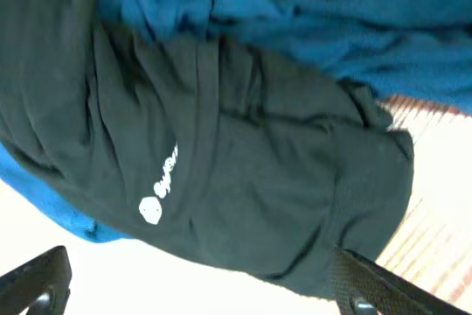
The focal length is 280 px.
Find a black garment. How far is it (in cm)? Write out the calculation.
Pixel: (289, 175)
Endpoints: (139, 238), (199, 42)
Size in pixels = √((199 − 139)² + (238 − 42)²) = 205 px
Real size ≈ 15.7 cm
Distance = focal length × real size ÷ size in pixels = 280 × 15.7 ÷ 205 = 21.4 cm
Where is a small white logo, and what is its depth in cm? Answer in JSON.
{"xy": [149, 206], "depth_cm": 20.7}
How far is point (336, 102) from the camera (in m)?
0.192
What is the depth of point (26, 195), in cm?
26.3
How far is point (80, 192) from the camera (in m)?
0.213
